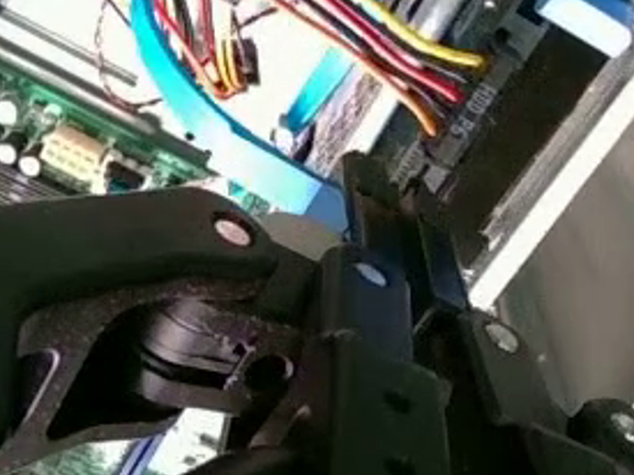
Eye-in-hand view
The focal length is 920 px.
How far back from the point at (x=199, y=372) is the point at (x=545, y=312) along the optical axis? Reply in plain English.
Answer: Roughly 0.194 m.
How far into the scene is the point at (x=623, y=33), counting from the camera? Reply in plain English.
Answer: It's roughly 0.157 m from the lens.
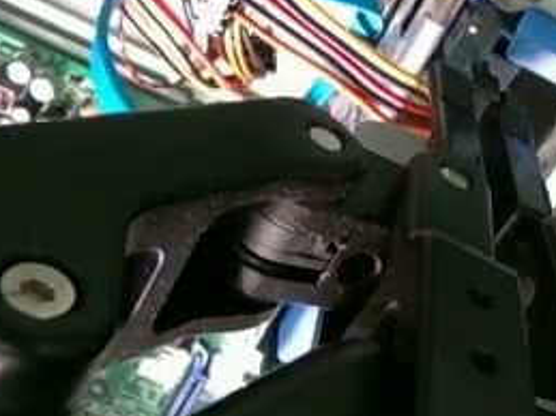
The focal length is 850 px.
How far into the scene is the point at (x=366, y=249), counting from the camera? Reply in plain English.
Answer: It's roughly 0.114 m from the lens.
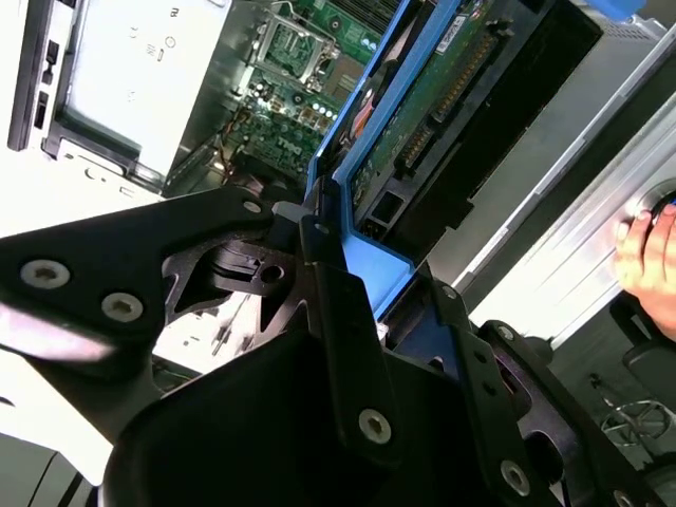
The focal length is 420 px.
How far into the scene is the point at (x=440, y=339), counting from the camera? Reply in plain English.
Answer: It's roughly 0.107 m from the lens.
